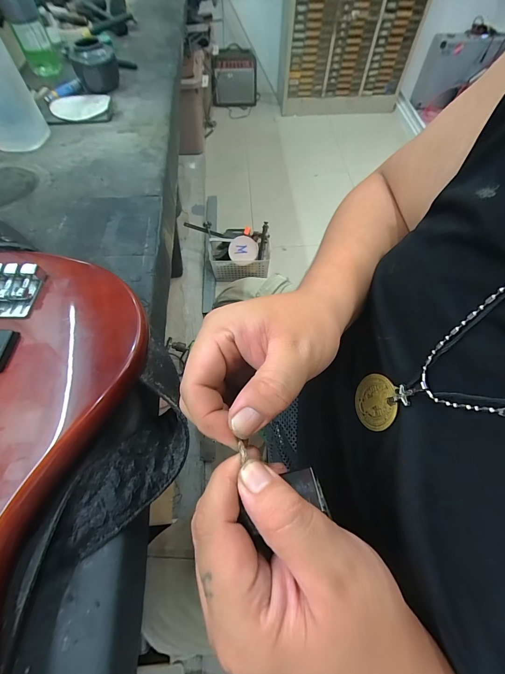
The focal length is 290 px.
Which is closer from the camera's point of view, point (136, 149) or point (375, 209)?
point (375, 209)

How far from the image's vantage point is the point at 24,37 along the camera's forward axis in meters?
0.63

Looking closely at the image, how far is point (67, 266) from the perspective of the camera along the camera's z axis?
31.7cm

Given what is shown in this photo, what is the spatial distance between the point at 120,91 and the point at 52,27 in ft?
1.40

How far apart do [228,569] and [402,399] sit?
15.2 centimetres

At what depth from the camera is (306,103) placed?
201.3 centimetres

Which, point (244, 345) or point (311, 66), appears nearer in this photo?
point (244, 345)

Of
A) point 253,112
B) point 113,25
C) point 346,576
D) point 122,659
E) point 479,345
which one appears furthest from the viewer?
point 253,112

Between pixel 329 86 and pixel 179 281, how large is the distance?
5.970 feet

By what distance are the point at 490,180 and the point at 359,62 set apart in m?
2.52

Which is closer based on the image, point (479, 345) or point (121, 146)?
point (479, 345)

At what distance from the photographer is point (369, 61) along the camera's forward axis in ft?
6.25

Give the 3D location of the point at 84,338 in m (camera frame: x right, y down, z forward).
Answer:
(-0.155, 0.002, 0.269)

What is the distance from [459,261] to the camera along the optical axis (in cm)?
17.7

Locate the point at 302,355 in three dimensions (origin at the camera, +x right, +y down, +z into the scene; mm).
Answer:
(29, 11, 170)

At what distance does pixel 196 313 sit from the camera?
1218 mm

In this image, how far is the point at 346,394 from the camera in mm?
275

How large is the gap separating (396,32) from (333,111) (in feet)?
1.66

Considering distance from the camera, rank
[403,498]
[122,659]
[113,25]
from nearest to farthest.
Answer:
[403,498] < [122,659] < [113,25]

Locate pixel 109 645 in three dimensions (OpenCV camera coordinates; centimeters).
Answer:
(-10.2, 22.0, 20.8)

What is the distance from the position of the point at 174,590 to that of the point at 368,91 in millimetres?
2776

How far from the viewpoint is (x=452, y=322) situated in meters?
0.18

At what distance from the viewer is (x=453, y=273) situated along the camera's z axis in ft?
0.59
